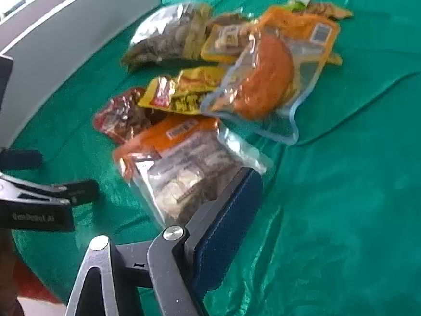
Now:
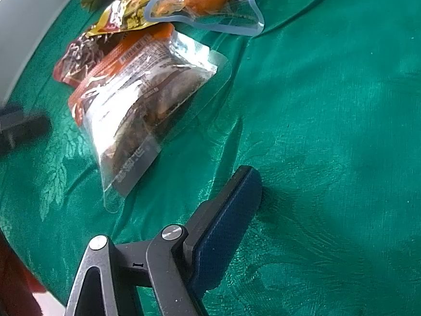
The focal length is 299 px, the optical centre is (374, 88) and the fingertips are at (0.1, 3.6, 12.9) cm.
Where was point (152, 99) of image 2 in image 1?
[213, 182]
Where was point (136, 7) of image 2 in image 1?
[186, 93]
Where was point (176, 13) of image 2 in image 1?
[226, 112]
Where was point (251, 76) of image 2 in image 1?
[289, 177]
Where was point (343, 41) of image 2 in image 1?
[357, 159]
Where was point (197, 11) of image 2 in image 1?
[246, 117]
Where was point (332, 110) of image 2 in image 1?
[349, 209]
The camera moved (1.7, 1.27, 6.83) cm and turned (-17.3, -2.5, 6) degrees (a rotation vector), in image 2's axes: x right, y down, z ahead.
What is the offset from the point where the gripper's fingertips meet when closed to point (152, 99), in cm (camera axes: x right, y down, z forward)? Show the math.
Match in image 1: (213, 182)
Lens distortion: too large to triangulate
Estimated depth ~ 12.1 cm
Right of the camera ~ -11.3 cm
Down from the camera ~ 0.6 cm
Offset = (right, down, depth) - fingertips = (-11.3, 0.6, 12.1) - (0.1, 3.6, 12.9) = (-11.4, -3.0, -0.8) cm
Between the fingers? no
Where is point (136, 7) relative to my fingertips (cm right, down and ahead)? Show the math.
Match in image 1: (186, 93)
Lens distortion: too large to triangulate
Estimated depth ~ 16.8 cm
Right of the camera ~ -18.2 cm
Down from the camera ~ -6.2 cm
Offset = (right, down, depth) - fingertips = (-18.2, -6.2, 16.8) - (0.1, 3.6, 12.9) = (-18.3, -9.8, 3.9) cm
Between the fingers? no
